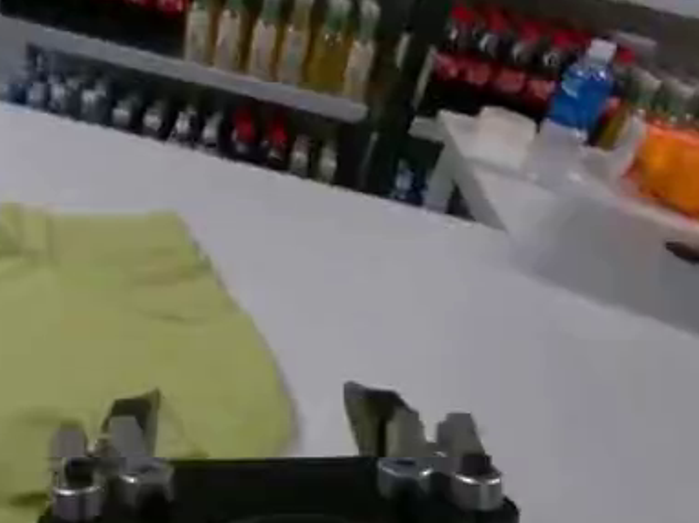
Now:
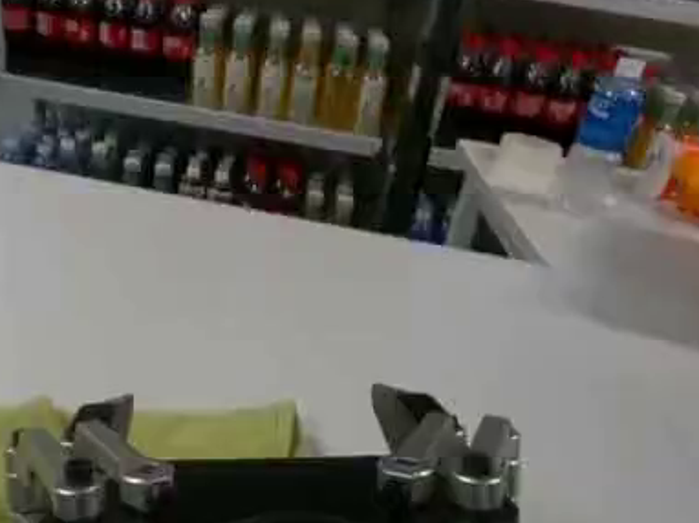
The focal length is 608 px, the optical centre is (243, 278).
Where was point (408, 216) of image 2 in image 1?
[388, 182]
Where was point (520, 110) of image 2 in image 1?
[503, 85]
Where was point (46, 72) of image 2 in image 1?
[40, 16]
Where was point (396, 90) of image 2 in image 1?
[384, 58]
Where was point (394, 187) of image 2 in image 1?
[375, 154]
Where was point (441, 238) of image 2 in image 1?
[418, 202]
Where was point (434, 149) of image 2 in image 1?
[416, 118]
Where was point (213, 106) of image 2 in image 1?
[204, 63]
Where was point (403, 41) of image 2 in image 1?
[394, 9]
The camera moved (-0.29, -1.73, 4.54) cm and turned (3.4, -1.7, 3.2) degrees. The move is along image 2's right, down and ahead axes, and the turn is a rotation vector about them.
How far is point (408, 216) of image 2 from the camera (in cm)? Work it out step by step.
In image 1: (388, 182)
Lens distortion: small
With the camera's turn undone = (388, 182) rotated by (-3.4, 1.7, -3.2) degrees = (401, 210)
Shift in x = 401 − 408 = -7 px, too small to triangulate
Estimated depth ≈ 128.2 cm
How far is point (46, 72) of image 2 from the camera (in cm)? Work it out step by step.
In image 1: (40, 16)
Lens distortion: small
With the camera's turn undone = (40, 16) rotated by (-3.4, 1.7, -3.2) degrees = (51, 71)
Shift in x = 51 − 46 = 5 px, too small to triangulate
Estimated depth ≈ 134.5 cm
